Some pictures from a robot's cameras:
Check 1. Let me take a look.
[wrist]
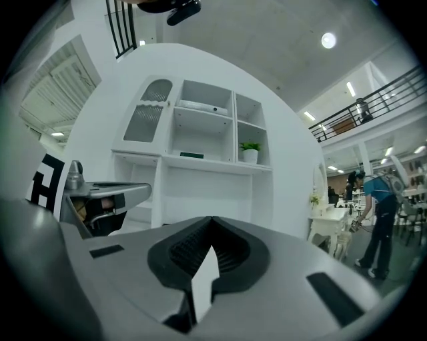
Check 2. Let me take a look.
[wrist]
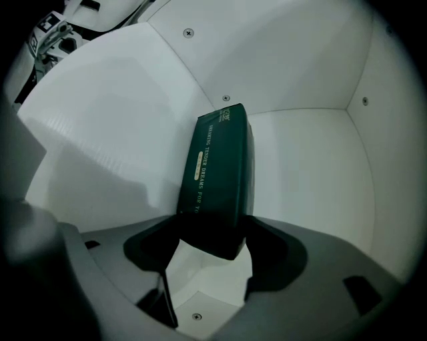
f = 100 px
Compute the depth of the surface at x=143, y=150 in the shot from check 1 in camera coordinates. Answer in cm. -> 44
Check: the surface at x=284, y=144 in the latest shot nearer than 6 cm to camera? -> no
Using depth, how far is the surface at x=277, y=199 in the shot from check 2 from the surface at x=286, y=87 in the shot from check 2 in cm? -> 19
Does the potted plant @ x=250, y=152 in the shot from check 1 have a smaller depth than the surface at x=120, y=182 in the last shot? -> no
